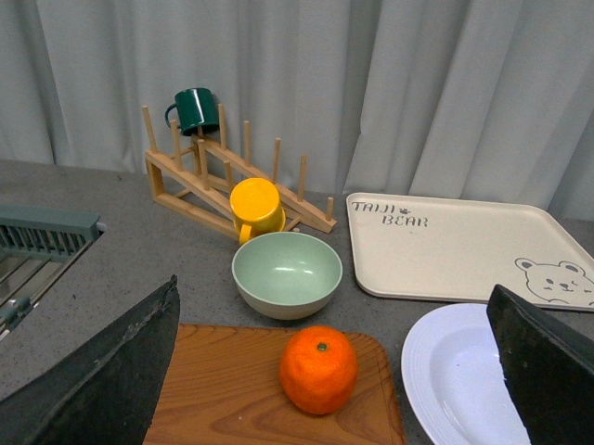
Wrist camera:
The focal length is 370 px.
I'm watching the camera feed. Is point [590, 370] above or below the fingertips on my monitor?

Below

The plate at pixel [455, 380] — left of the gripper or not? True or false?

False

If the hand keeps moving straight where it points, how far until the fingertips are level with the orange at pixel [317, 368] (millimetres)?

138

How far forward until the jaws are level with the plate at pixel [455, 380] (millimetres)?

181

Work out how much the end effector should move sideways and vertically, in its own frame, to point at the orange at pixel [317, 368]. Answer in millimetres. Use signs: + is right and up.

8, -199

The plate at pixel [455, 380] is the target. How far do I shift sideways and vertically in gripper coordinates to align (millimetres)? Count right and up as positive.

161, -273

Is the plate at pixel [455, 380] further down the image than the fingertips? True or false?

True

